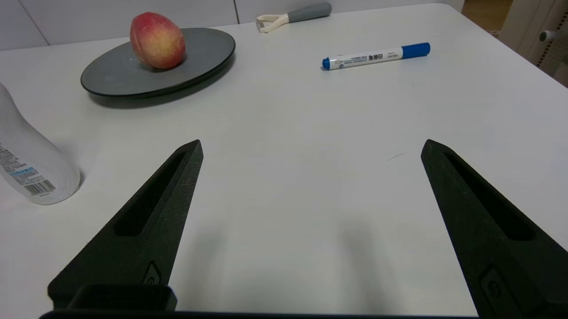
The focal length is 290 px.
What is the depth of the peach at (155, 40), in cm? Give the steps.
Physical span ≈ 7.5 cm
Edges: (130, 40), (184, 40)
Span in the image = 184 - 130 = 54 px
Depth = focal length × physical span / span in the image = 290 × 7.5 / 54 = 40.3 cm
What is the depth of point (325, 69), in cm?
42.3
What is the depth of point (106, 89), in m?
0.402
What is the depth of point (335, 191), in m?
0.261
